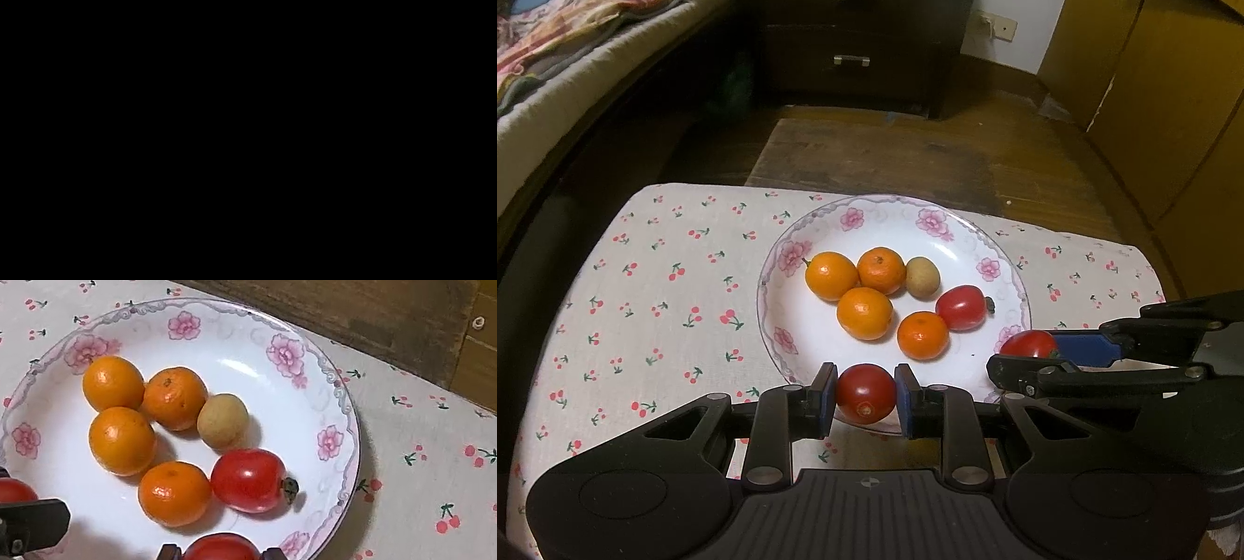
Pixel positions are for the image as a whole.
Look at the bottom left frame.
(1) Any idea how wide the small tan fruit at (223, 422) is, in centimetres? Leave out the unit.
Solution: 2.6
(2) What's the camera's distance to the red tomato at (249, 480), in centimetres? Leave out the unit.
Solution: 21.8
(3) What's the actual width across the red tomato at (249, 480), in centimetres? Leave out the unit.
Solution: 4.1
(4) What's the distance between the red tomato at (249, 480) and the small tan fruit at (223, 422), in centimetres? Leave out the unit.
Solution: 3.6
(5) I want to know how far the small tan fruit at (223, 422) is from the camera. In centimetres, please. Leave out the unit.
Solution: 23.8
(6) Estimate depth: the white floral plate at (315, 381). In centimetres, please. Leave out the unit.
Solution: 25.0
